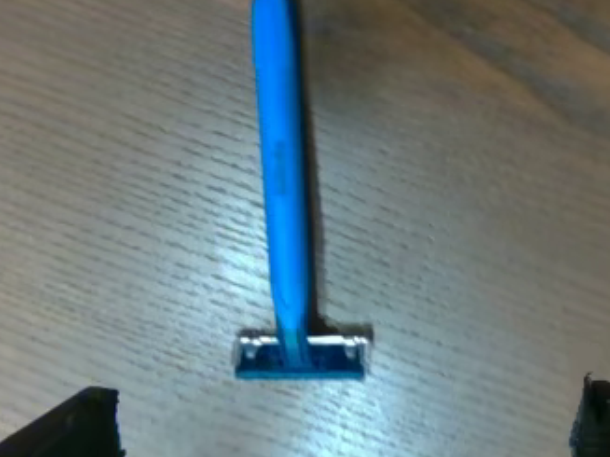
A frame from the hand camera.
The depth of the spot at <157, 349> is 20.3 centimeters.
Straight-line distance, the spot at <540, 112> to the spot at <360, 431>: 11.7 centimeters.
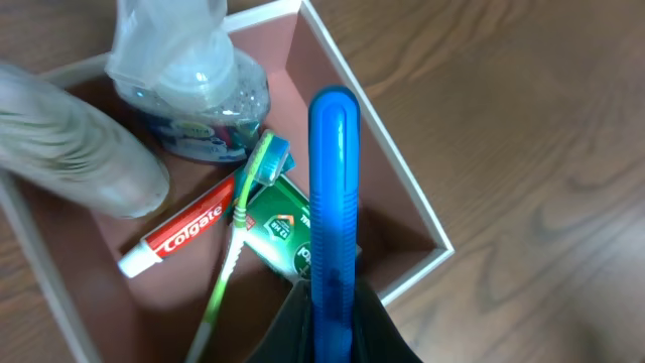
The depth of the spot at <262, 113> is 18.2 centimeters.
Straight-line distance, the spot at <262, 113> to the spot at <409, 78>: 20.1 centimeters.
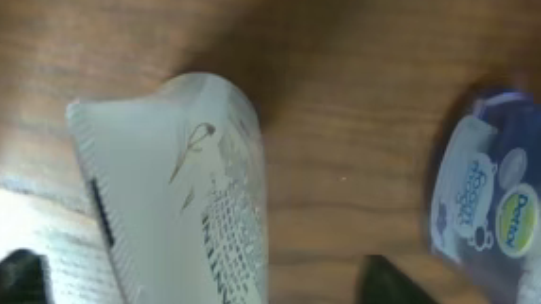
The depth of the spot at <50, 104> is 26.8 centimeters.
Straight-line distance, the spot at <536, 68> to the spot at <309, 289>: 14.3 centimeters.
